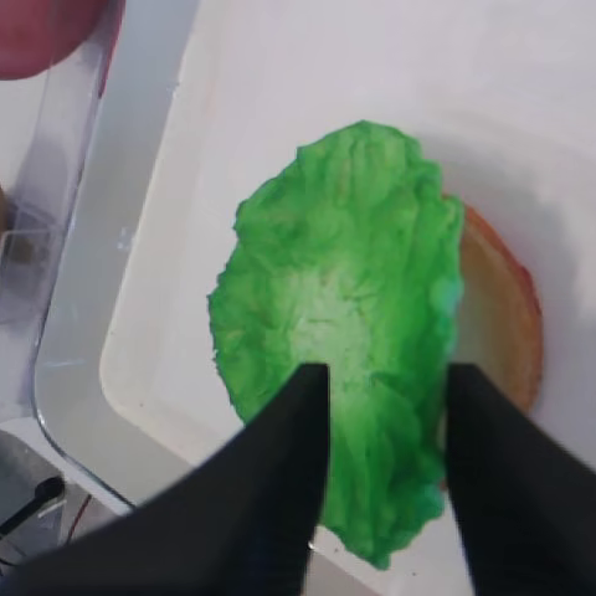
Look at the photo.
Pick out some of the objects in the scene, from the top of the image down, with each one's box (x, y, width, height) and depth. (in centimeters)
1. green lettuce leaf: [209, 122, 254, 447], 13.5 cm
2. brown round object: [453, 206, 90, 206], 16.6 cm

